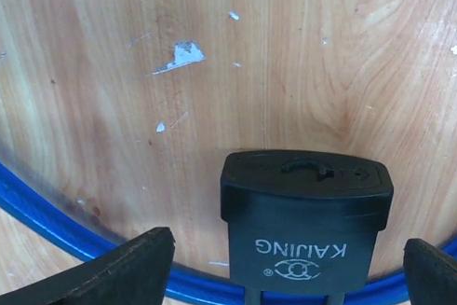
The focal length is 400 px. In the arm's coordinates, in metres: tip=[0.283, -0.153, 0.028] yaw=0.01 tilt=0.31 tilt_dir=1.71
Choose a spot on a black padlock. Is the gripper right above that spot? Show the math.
Black padlock: pixel (305, 200)
Going straight down, the gripper lands at: (287, 240)
Gap right in the picture ≈ 0.006 m
Gap up in the picture ≈ 0.026 m
Picture right, in the arm's axes = (cos(yaw), sin(yaw)) = (cos(0.01), sin(0.01)) = (1.000, 0.010)
Picture up, in the arm's axes = (-sin(yaw), cos(yaw)) = (-0.010, 1.000)
Move = gap right × picture right + gap up × picture up = 0.006 × (1.000, 0.010) + 0.026 × (-0.010, 1.000) = (0.006, 0.026) m
Target = tip + move = (0.283, -0.153) + (0.006, 0.026) = (0.289, -0.127) m
Distance to move = √(0.006² + 0.026²) = 0.027 m
Lined up (within 0.02 m)? 0.027 ≥ 0.02, so no
